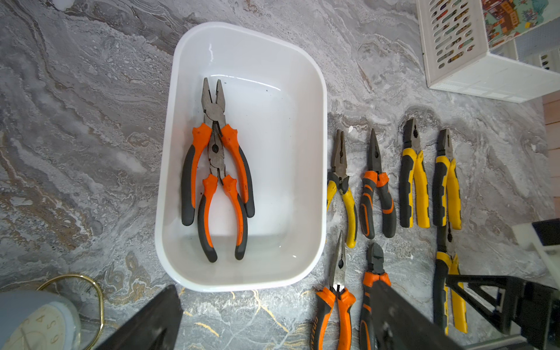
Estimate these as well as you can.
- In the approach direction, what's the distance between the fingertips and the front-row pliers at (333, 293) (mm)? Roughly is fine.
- 103mm.
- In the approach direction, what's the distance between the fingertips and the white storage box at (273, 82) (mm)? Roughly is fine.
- 242mm.
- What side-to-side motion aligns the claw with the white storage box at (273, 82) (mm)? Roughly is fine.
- Left 3mm.
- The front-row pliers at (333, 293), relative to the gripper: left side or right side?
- Right.
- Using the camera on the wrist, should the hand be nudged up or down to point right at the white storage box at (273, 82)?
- Up.
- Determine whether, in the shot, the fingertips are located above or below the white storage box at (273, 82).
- Below.
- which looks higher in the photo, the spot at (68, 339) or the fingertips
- The fingertips.
